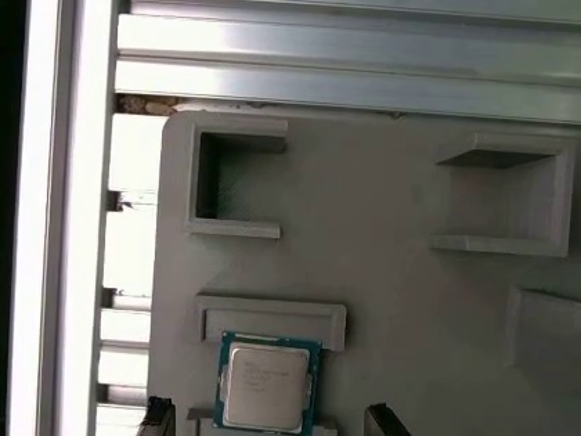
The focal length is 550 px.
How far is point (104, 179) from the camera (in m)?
0.223
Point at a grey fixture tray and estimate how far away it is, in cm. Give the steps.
Pixel: (220, 313)
Opposite edges: (198, 317), (344, 328)
Span in pixels = sqrt((344 - 198)^2 + (328 - 317)^2) = 146 px
True span: about 5.5 cm
Depth = focal length * true span / span in pixels = 550 * 5.5 / 146 = 20.7 cm
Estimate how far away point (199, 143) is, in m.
0.178
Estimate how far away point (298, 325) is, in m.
0.208
